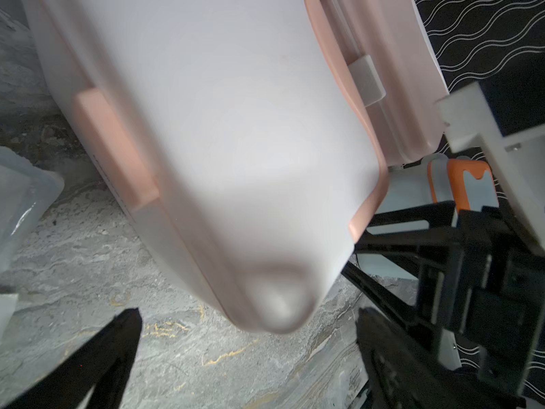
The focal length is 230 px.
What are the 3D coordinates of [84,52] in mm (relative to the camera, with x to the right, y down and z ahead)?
(-60, -45, 65)

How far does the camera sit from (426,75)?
27.6 cm

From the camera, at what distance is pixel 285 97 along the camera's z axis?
0.108 metres

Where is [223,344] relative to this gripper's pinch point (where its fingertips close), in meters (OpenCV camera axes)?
(-0.042, 0.088, 0.140)

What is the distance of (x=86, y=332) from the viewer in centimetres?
16.6

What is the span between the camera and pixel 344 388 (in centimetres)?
34.9

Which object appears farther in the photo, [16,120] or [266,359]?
[266,359]

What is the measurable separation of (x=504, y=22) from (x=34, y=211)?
786 mm

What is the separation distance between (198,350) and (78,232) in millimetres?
146

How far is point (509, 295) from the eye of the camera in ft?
0.428

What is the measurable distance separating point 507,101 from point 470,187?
253 mm

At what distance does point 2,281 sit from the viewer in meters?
0.139

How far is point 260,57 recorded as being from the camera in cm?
10.0

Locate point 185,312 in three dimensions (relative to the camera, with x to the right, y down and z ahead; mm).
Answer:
(-84, 95, 215)

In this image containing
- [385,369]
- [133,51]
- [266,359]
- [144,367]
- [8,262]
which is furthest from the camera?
[266,359]

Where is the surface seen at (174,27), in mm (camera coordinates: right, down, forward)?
(-35, -59, 76)

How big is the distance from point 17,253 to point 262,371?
0.247 metres

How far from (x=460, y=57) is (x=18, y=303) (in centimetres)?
79.3

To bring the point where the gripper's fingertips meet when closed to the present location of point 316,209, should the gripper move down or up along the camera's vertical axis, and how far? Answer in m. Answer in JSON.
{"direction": "up", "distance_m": 0.044}

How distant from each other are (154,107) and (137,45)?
0.019 metres

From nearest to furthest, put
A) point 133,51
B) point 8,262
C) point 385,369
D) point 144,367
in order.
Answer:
point 133,51 < point 385,369 < point 8,262 < point 144,367

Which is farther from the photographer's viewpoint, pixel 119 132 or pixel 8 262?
pixel 8 262

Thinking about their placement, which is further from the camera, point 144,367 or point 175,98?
point 144,367

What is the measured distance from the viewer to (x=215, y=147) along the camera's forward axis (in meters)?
0.080

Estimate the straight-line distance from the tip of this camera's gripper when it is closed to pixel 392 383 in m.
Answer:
0.052

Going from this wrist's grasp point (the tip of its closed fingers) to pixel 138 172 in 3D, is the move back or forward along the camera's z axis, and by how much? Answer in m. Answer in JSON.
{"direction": "back", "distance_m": 0.024}

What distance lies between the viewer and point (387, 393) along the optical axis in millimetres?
86
